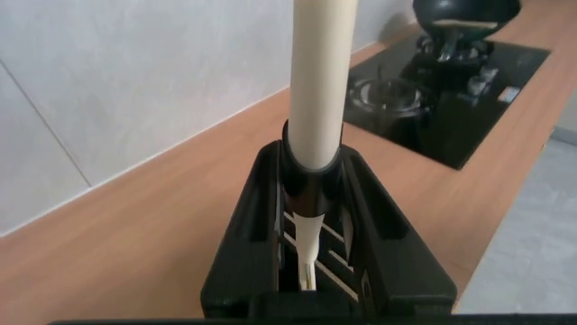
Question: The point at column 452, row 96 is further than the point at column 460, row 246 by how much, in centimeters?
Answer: Seen from the camera, the point at column 452, row 96 lies further off than the point at column 460, row 246 by about 25.8 centimetres.

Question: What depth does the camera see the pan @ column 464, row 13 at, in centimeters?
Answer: The pan @ column 464, row 13 appears at a camera distance of 80.9 centimetres.

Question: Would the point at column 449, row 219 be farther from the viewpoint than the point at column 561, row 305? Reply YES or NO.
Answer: NO

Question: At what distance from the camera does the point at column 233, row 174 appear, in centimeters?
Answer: The z-distance from the camera to the point at column 233, row 174 is 56.0 centimetres.

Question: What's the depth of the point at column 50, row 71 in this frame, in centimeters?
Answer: The distance from the camera to the point at column 50, row 71 comes out to 43.9 centimetres.

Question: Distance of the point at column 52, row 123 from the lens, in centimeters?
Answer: The range from the camera to the point at column 52, row 123 is 47.3 centimetres.

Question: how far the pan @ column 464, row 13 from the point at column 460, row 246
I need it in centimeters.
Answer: The distance separating the pan @ column 464, row 13 and the point at column 460, row 246 is roughly 70.9 centimetres.

